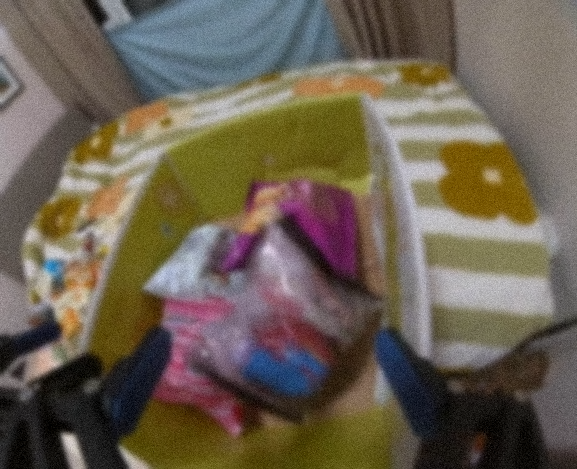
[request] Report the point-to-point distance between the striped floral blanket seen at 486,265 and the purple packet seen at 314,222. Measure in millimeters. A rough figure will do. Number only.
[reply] 383
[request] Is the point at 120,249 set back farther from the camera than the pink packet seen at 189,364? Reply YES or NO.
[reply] YES
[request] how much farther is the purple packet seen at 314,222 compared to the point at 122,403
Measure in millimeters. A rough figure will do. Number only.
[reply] 137
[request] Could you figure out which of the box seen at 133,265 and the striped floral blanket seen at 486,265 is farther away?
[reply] striped floral blanket
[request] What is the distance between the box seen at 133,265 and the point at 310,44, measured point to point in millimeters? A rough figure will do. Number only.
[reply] 1389
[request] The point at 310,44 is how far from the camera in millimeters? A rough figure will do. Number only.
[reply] 1114
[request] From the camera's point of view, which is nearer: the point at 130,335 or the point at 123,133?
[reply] point at 130,335
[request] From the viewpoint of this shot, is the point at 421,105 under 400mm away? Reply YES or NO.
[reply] NO
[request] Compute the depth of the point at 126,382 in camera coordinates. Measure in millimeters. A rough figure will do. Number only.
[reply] 62
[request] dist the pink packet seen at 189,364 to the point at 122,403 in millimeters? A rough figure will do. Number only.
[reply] 119
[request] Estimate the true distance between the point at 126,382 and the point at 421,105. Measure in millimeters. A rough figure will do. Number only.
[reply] 851
